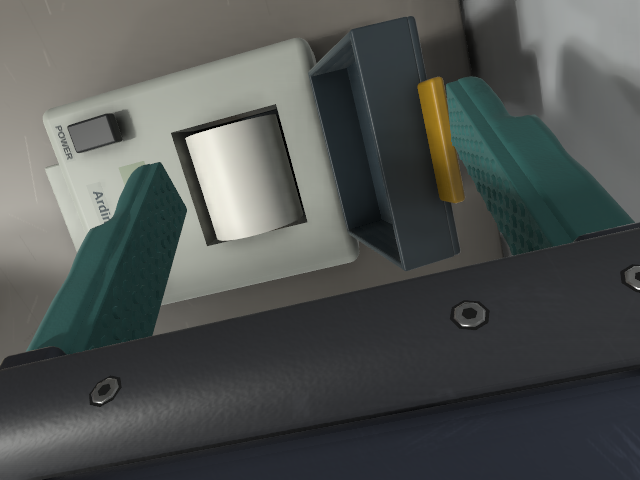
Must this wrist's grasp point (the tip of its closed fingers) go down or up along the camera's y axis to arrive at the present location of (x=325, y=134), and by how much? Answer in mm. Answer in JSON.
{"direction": "up", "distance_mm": 28}

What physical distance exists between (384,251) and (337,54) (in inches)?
3.31

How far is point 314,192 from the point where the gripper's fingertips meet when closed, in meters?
0.120

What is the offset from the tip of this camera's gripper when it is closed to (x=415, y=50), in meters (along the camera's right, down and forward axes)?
(0.038, -0.039, 0.019)

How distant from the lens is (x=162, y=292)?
130mm

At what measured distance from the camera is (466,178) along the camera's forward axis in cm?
31.4

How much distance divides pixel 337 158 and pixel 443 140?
100 mm

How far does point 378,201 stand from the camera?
0.265m

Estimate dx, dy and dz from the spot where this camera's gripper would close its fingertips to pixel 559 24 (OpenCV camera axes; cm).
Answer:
(9.3, -5.2, 2.6)

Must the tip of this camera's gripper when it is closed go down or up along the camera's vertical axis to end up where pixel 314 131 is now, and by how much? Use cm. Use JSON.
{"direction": "up", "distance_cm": 3.2}

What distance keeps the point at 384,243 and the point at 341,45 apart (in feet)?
0.288

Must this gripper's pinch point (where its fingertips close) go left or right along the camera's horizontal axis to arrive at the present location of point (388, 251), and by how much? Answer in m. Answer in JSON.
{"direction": "right", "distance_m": 0.034}

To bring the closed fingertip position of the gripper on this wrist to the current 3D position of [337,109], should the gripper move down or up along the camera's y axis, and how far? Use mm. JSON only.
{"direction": "up", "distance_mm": 41}

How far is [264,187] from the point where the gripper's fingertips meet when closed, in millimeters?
114

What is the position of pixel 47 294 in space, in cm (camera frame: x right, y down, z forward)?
(-20.3, 4.1, 35.4)

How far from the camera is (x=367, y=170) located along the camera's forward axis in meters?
0.262

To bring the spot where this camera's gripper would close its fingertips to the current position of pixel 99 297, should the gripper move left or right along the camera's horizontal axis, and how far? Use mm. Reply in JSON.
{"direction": "left", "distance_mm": 44}

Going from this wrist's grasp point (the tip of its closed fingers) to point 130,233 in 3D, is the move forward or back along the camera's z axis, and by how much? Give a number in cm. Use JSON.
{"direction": "back", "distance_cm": 2.8}

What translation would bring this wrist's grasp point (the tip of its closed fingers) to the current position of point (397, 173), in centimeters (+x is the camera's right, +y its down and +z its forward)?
(3.3, 0.4, 2.5)

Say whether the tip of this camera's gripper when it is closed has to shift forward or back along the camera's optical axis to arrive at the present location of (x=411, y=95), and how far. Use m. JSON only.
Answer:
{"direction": "forward", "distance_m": 0.021}
